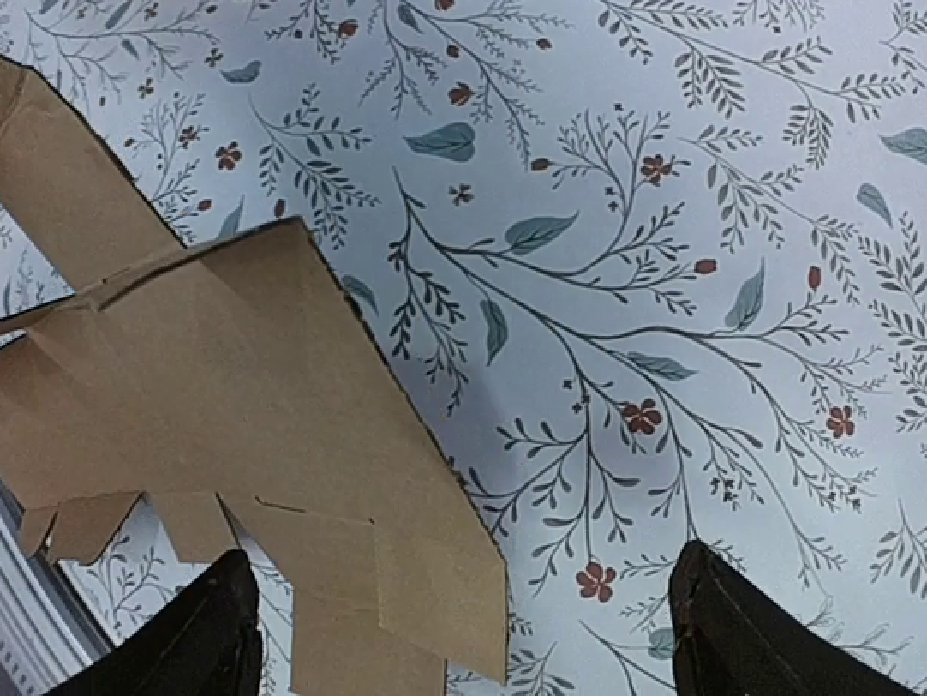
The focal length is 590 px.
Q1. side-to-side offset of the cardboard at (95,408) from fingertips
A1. Left: 17.1cm.

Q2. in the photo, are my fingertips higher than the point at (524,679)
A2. Yes.

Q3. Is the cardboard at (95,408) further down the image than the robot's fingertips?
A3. No.

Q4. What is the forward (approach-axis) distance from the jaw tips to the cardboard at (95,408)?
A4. About 12.7cm.

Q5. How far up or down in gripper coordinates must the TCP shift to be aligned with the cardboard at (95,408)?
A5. Down: 6.7cm.

